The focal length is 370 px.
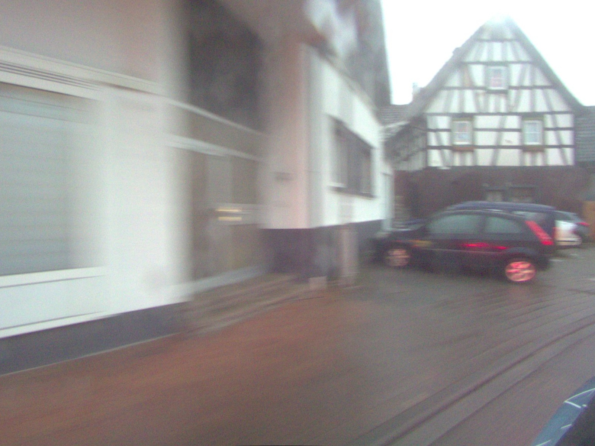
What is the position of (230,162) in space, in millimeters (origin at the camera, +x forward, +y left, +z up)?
(6524, 1202, 1030)

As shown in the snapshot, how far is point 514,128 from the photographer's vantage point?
17627 millimetres

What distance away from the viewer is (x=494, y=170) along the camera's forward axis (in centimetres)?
1762

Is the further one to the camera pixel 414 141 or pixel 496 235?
pixel 414 141

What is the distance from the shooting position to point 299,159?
6.48 meters

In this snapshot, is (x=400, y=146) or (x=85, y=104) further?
(x=400, y=146)

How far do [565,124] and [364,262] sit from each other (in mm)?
14722

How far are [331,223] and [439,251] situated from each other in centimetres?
279

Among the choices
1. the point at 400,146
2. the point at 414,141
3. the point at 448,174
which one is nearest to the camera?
the point at 448,174

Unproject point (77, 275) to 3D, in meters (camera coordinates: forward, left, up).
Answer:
(3.53, 2.16, -0.50)

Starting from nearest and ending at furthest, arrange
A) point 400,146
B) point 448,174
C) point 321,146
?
point 321,146 → point 448,174 → point 400,146

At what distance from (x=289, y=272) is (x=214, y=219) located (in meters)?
1.86

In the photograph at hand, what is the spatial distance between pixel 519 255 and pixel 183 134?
23.4 feet

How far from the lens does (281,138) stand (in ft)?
21.7

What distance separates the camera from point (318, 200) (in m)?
6.94

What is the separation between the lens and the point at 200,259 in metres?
4.95

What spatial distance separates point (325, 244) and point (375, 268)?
192 cm

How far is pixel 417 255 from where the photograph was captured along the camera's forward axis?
28.7ft

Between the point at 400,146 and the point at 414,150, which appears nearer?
the point at 414,150

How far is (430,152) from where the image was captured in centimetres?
1785

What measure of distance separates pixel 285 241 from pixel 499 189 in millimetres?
14997

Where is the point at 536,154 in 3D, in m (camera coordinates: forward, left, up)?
(17.65, -11.07, 3.07)

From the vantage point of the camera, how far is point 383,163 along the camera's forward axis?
1401 cm
